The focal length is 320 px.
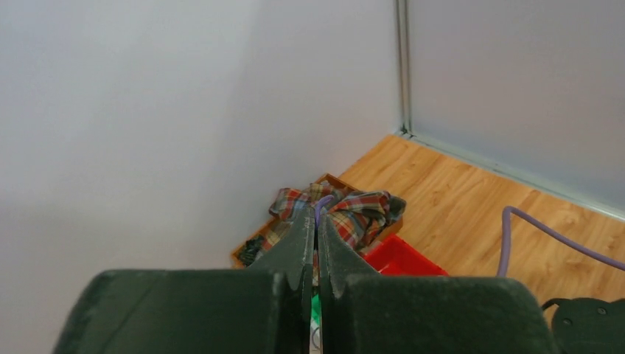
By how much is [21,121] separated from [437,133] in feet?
3.19

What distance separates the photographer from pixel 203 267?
2.467 feet

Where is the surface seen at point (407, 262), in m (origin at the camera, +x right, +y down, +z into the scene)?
(0.190, 0.176, 0.676)

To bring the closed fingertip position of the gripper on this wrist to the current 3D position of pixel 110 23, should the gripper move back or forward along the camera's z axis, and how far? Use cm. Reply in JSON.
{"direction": "forward", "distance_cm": 30.2}

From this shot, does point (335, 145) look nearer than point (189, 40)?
No

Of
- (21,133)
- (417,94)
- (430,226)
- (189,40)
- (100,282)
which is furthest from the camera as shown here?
(417,94)

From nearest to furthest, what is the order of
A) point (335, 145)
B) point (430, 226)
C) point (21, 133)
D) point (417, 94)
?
1. point (21, 133)
2. point (430, 226)
3. point (335, 145)
4. point (417, 94)

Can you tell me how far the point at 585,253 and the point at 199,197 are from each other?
2.564 ft

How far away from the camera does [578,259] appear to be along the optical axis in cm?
63.2

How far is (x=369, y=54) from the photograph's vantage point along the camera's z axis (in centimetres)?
83.8

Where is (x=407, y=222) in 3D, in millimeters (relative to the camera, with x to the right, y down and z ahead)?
(221, 104, 791)

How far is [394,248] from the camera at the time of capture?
0.69 meters

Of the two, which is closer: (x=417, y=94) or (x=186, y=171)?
(x=186, y=171)

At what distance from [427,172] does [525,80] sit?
31.9 centimetres

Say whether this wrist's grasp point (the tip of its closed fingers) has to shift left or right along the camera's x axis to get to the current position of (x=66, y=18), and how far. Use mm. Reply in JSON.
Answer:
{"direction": "left", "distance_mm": 334}

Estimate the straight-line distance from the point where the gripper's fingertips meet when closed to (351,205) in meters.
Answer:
0.53

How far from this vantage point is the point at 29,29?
40.0cm

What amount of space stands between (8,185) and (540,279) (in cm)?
91.8

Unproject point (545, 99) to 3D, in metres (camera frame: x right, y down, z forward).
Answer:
(0.517, -0.183, 0.717)

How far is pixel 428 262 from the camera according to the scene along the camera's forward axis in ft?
2.03

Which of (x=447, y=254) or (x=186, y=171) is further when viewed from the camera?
(x=447, y=254)

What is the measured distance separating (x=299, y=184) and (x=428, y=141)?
0.46 metres

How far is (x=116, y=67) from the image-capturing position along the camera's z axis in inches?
18.83

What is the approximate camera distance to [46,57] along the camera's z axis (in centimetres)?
42.2

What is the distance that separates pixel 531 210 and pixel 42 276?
98.4cm

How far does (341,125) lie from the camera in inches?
34.57

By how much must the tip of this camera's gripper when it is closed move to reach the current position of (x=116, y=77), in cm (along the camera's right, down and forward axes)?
(-30.8, -17.6, 33.4)
